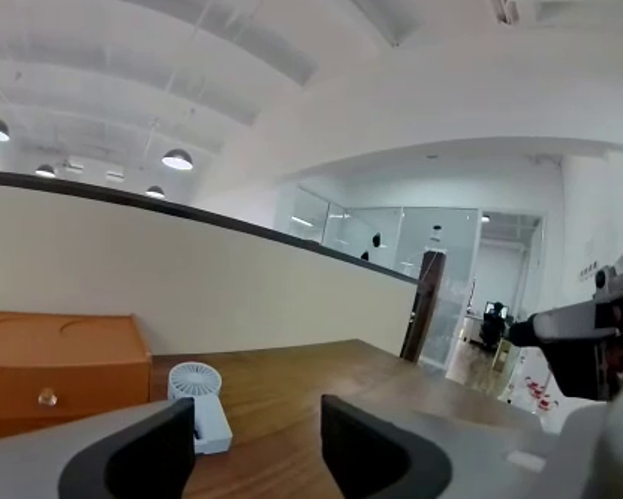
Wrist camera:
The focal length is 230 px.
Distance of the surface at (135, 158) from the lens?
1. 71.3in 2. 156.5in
2. 156.5in
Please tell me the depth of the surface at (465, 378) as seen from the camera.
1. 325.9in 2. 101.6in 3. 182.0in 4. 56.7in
2. 101.6in
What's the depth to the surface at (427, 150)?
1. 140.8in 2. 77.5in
2. 77.5in
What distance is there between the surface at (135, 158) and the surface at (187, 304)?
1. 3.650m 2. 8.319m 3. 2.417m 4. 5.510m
4. 5.510m
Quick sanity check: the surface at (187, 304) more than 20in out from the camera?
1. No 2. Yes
1. No
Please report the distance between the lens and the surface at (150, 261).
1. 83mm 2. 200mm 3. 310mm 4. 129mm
3. 310mm
